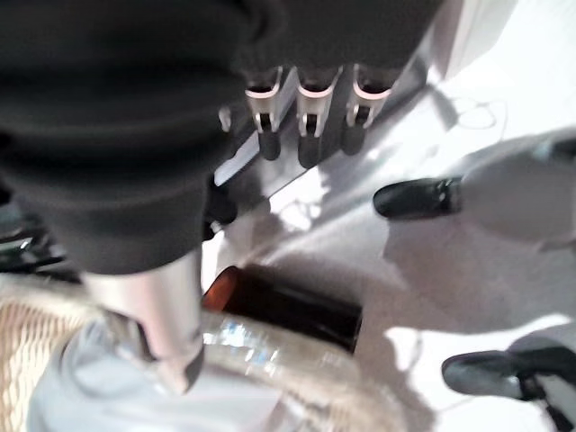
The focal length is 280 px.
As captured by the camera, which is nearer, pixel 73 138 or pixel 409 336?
pixel 73 138

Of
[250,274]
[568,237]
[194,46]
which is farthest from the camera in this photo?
[250,274]

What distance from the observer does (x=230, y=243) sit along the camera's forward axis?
25.73 inches

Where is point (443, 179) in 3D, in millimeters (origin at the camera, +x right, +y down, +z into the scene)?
(262, -78, 443)

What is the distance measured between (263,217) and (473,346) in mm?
441

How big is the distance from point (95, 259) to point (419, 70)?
549 millimetres

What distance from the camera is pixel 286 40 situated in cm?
6.1

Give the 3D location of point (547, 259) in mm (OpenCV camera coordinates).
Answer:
(413, 46, 428)

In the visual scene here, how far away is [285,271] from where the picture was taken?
0.604 m

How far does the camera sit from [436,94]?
0.479 m

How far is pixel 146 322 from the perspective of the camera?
0.077 m

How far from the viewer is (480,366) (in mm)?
463

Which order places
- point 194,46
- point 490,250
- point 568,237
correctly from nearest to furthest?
point 194,46 → point 568,237 → point 490,250

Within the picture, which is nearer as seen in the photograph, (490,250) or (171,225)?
(171,225)

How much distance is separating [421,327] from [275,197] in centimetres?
36.4

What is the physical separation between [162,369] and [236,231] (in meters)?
0.560

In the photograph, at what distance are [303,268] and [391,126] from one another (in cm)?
31.4

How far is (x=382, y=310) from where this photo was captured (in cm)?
52.3

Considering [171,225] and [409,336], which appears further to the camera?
[409,336]

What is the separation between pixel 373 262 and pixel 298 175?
221 millimetres

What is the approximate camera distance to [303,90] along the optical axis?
0.465 ft

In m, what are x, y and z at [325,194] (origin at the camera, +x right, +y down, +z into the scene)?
(0.100, -0.069, 0.560)

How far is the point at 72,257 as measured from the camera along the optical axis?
67mm
